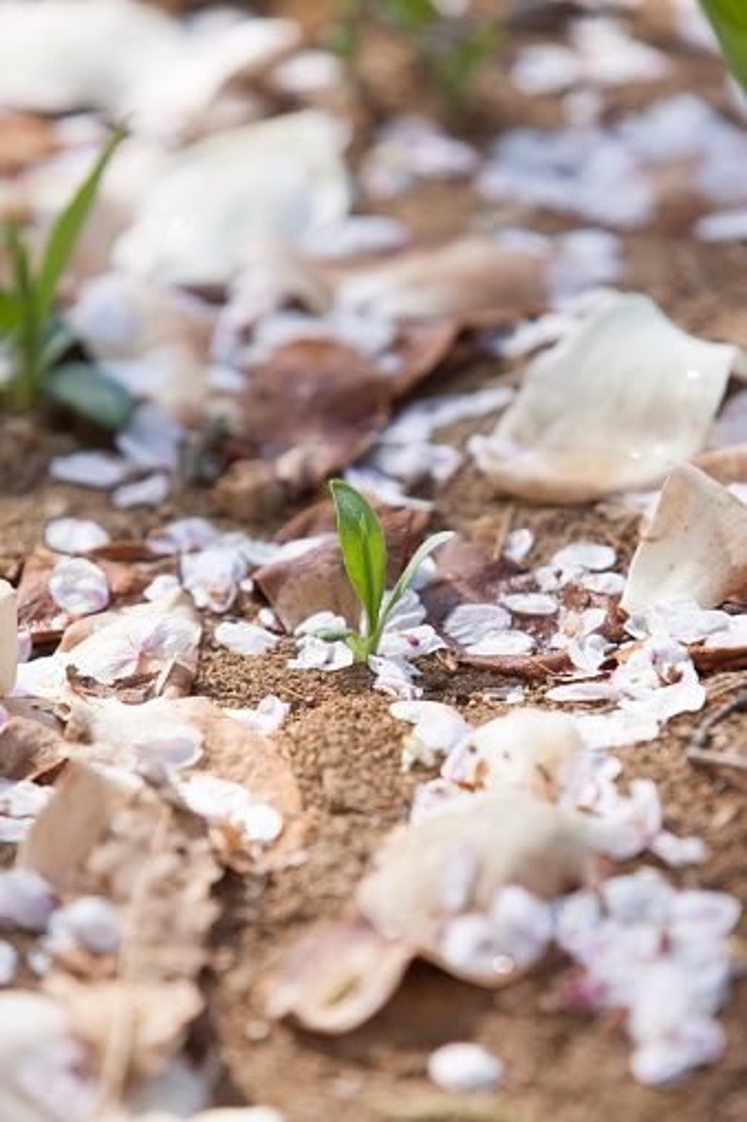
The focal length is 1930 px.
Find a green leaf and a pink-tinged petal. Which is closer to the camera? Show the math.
Green leaf: pixel (69, 230), depth ≈ 46.3 cm
Pink-tinged petal: pixel (677, 1052), depth ≈ 30.8 cm
Depths: 30.8 < 46.3
Answer: pink-tinged petal
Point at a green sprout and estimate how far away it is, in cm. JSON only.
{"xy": [369, 567], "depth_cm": 38.2}
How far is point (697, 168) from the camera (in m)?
0.575
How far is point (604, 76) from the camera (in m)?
0.655
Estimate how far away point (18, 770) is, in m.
0.364
